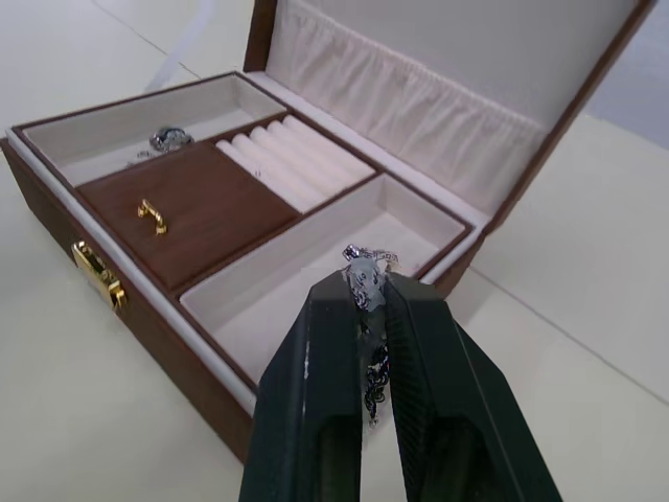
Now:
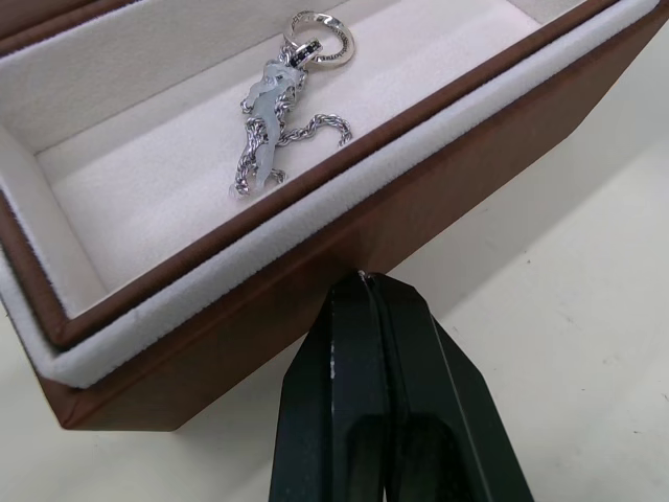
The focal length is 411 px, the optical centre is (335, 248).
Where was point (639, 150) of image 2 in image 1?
[484, 295]
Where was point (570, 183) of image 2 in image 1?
[453, 315]
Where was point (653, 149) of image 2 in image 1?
[491, 294]
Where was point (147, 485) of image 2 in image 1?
out of view
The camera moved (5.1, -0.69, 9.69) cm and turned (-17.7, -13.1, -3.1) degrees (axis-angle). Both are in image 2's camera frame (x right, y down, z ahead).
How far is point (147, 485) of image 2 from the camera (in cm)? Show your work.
In image 1: out of view, so can't triangulate
Estimated depth ≈ 9.4 cm
